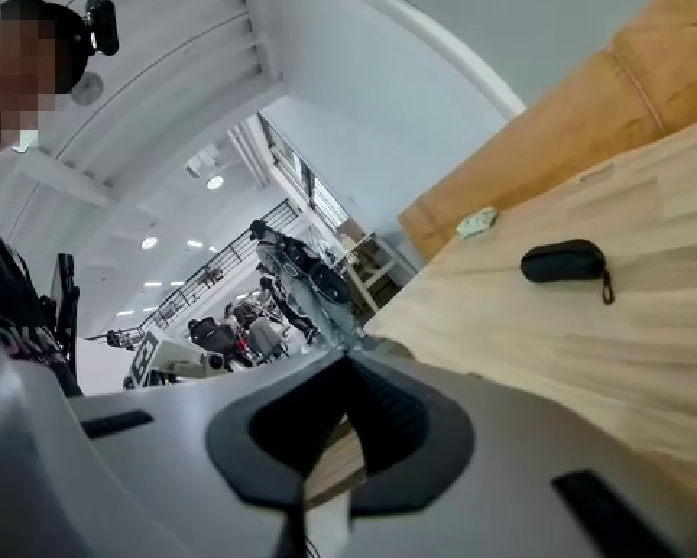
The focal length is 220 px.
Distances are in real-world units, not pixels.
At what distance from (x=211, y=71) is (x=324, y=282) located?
2010mm

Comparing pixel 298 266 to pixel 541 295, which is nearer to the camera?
pixel 541 295

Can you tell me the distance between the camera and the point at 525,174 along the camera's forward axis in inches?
23.73

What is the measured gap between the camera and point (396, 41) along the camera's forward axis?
572 millimetres

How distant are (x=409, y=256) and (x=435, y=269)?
3.096 feet

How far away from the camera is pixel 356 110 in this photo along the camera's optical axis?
1.138 m

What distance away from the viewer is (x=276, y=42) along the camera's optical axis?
41.17 inches

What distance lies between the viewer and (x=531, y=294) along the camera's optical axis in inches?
13.61

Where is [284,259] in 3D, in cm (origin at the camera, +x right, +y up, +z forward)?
(-54.2, 15.7, 179.6)

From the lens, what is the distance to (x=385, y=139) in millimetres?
1153

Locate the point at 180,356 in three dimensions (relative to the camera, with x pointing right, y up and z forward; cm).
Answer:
(-17.6, -8.8, 19.8)

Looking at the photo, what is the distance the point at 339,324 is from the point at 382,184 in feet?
4.056

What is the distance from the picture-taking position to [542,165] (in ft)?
1.720

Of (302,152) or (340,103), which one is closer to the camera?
(340,103)

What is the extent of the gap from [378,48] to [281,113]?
1899 millimetres

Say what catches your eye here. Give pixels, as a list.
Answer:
- case (563, 260)

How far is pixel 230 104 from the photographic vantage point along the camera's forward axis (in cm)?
137.3

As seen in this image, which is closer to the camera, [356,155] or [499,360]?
[499,360]
